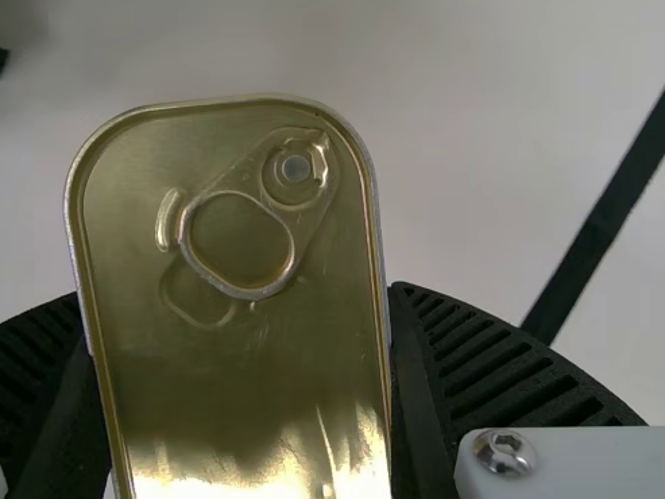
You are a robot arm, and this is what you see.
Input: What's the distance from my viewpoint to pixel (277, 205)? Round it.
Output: About 4 inches
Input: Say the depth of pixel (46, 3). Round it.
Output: About 9 inches
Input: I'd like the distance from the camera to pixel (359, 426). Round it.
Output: About 4 inches
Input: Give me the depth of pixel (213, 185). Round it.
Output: About 4 inches
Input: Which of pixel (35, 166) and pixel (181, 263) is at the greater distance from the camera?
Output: Pixel (35, 166)
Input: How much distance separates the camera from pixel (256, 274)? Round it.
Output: About 4 inches
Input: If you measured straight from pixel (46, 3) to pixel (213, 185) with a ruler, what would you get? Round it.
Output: About 8 inches
